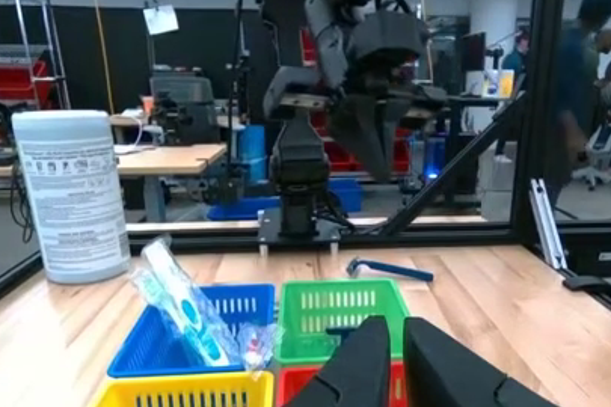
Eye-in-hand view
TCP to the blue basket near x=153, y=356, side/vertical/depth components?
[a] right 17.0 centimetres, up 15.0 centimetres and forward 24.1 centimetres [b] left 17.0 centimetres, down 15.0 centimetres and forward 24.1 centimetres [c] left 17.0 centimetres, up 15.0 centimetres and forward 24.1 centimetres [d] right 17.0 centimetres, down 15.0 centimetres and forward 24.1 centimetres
[b] left 17.0 centimetres, down 15.0 centimetres and forward 24.1 centimetres

